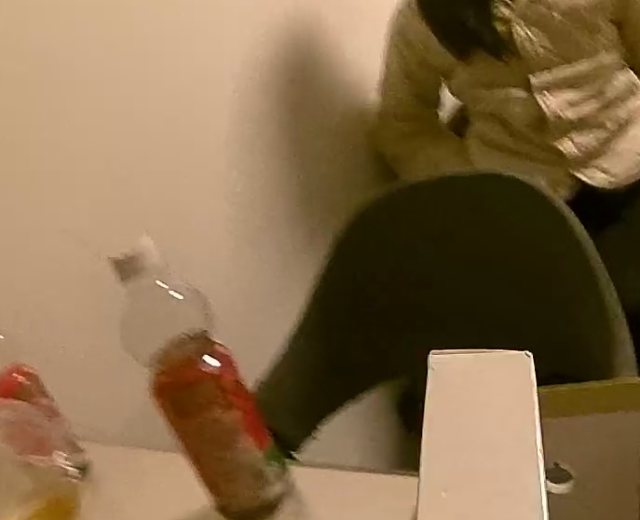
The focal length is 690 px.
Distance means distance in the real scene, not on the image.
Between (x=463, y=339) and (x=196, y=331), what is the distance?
1.278 ft

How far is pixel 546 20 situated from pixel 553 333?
1.845 feet

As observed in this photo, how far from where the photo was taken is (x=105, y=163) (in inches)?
33.32

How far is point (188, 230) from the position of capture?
941 millimetres

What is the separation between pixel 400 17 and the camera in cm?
112.2

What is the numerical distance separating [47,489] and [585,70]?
912 millimetres

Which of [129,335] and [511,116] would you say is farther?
[511,116]

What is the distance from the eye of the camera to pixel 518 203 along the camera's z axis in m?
0.70

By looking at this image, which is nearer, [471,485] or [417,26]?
[471,485]

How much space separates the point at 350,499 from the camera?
439 millimetres

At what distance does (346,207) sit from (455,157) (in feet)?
0.67

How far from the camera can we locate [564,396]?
0.888ft

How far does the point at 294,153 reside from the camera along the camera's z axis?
111.3cm

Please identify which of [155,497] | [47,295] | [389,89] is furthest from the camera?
[389,89]

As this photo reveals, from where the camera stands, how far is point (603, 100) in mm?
998

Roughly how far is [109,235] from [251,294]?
257 millimetres

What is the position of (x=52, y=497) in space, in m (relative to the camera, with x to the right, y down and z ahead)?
(-0.220, 0.173, 0.505)

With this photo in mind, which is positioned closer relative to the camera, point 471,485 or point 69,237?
point 471,485

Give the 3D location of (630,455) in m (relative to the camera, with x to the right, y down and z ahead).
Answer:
(0.129, 0.080, 0.262)

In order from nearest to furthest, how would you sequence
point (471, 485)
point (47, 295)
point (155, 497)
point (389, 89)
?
point (471, 485), point (155, 497), point (47, 295), point (389, 89)

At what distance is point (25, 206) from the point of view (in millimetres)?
754

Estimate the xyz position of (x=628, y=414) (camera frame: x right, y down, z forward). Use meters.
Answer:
(0.124, 0.061, 0.258)

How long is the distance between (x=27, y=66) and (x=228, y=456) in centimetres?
57.1
